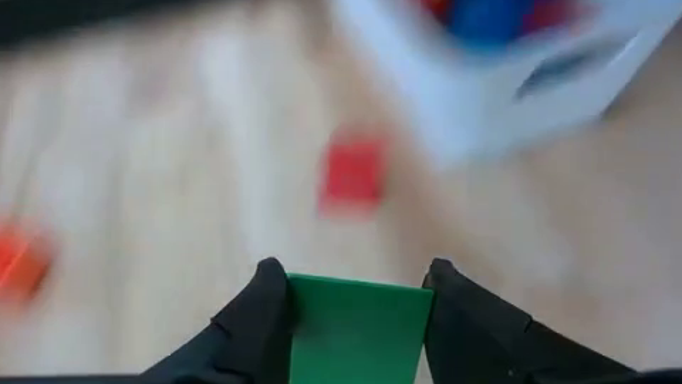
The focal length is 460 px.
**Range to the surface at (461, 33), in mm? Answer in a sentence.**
In this image, the depth of the surface at (461, 33) is roughly 250 mm.

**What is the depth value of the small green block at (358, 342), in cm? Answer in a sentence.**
Measured from the camera, the small green block at (358, 342) is 9.9 cm away.

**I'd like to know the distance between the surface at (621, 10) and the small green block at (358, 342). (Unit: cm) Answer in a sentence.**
The distance of the surface at (621, 10) from the small green block at (358, 342) is about 20.4 cm.

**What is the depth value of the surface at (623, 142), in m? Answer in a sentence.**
The depth of the surface at (623, 142) is 0.270 m.

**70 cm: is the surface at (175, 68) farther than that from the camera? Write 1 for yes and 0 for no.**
0

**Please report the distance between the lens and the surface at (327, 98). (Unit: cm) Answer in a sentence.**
Measured from the camera, the surface at (327, 98) is 30.6 cm away.

